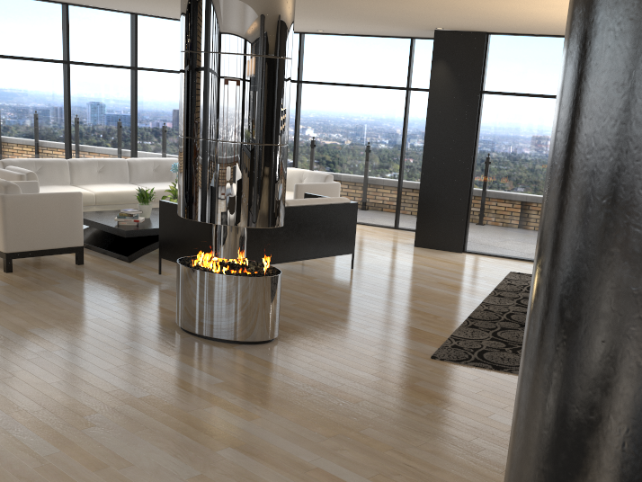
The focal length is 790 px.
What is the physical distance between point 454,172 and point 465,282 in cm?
212

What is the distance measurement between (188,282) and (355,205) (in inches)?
124

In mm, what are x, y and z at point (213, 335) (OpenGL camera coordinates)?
(-809, -715, -5962)

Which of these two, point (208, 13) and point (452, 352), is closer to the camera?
point (208, 13)

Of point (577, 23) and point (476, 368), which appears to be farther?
point (476, 368)

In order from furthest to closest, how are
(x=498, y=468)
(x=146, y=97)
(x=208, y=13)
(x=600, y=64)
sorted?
(x=146, y=97) → (x=208, y=13) → (x=498, y=468) → (x=600, y=64)

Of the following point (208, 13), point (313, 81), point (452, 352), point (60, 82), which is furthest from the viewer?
point (313, 81)

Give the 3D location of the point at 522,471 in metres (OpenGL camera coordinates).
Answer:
(0.29, -0.33, -1.10)

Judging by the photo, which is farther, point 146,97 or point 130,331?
point 146,97

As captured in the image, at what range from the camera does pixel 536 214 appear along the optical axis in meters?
10.0

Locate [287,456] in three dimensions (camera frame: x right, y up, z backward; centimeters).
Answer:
(-18, -113, -411)

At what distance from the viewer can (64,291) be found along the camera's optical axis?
7.15 meters

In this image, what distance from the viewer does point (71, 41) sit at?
10469 mm

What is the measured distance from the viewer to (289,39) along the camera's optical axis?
18.6ft

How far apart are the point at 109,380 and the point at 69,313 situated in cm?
163

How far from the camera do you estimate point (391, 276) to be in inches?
341

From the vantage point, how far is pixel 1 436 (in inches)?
163

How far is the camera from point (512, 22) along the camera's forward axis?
866 centimetres

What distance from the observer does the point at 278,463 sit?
4.02 metres

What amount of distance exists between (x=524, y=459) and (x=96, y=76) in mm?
10505

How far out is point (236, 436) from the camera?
14.2 ft

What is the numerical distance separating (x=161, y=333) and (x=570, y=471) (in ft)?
17.5

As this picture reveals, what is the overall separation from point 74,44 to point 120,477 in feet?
26.1
